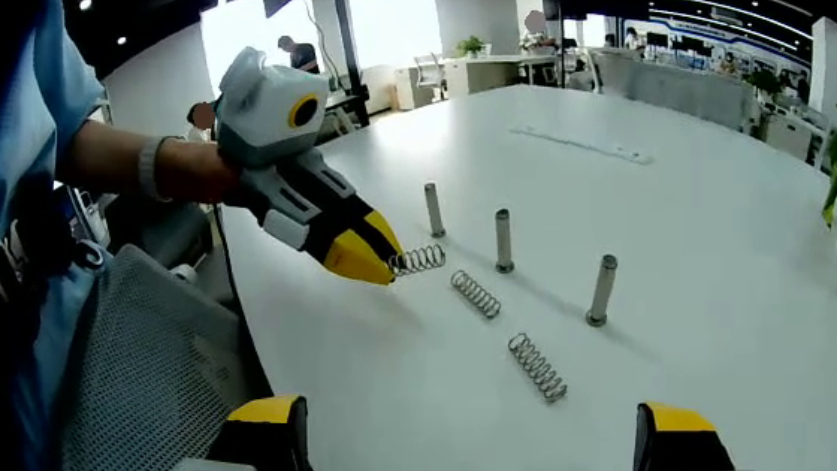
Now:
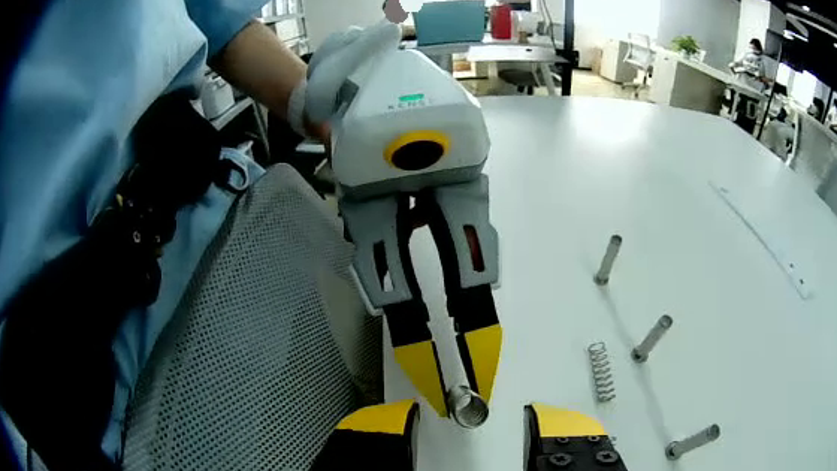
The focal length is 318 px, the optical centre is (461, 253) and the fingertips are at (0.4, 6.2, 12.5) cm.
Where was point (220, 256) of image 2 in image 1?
[94, 329]
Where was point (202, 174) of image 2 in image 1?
[63, 251]
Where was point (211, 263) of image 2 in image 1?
[88, 336]
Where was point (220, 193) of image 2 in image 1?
[81, 271]
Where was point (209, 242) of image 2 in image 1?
[80, 313]
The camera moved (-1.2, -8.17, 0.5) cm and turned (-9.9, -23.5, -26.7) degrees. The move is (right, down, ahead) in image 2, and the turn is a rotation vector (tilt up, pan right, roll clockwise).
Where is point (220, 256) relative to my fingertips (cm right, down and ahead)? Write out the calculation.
Same point in image 1: (94, 329)
Lens distortion: too large to triangulate
Depth by eye ≈ 18.4 cm
Right of the camera ≈ -17.7 cm
Down from the camera ≈ 0.2 cm
Offset = (right, down, depth) − fingertips = (-17.7, 0.2, 18.4) − (0.4, 6.2, 12.5) = (-18.1, -6.0, 5.9) cm
Between the fingers? no
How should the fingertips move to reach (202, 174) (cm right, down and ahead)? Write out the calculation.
Same point in image 1: (63, 251)
Lens distortion: too large to triangulate
Depth by eye ≈ 16.7 cm
Right of the camera ≈ -18.6 cm
Down from the camera ≈ -5.7 cm
Offset = (right, down, depth) − fingertips = (-18.6, -5.7, 16.7) − (0.4, 6.2, 12.5) = (-19.0, -11.9, 4.2) cm
Between the fingers? no
